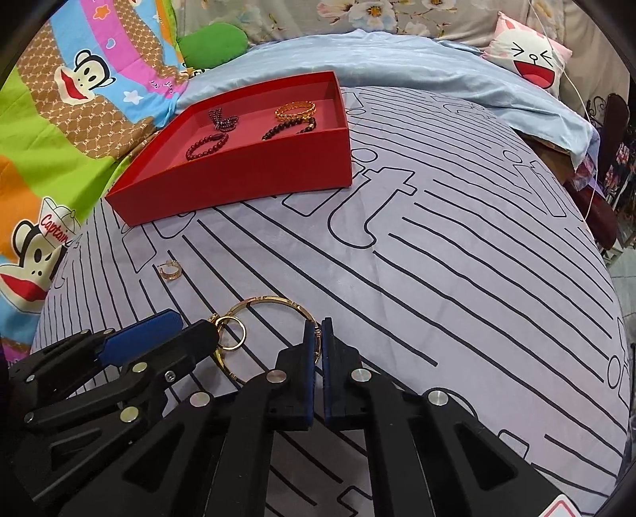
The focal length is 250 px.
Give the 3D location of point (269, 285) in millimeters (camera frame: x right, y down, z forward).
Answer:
(-31, 11, 149)

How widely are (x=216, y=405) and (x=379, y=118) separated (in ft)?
1.028

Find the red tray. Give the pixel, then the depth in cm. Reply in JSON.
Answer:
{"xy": [239, 175], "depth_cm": 16.9}

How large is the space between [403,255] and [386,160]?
0.106 metres

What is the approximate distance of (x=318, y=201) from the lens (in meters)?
0.182

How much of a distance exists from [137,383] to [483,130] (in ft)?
1.264

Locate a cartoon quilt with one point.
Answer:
(60, 139)

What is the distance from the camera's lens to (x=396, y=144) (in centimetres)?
21.6

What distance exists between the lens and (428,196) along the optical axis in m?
0.170

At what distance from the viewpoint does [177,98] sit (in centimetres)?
43.6

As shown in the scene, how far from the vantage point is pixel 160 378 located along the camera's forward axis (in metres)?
0.073

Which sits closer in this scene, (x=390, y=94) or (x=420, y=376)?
(x=420, y=376)

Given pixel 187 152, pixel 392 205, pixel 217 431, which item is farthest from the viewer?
pixel 187 152

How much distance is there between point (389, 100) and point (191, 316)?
36.9 cm

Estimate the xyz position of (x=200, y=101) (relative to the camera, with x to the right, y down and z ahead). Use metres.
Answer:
(-0.193, -0.269, 0.298)

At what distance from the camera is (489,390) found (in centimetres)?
9.3

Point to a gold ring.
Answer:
(233,336)

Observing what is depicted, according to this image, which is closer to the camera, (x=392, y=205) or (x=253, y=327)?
(x=253, y=327)

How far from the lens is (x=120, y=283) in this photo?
6.72 inches

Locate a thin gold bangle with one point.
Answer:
(266, 300)

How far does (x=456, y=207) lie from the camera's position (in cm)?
16.0
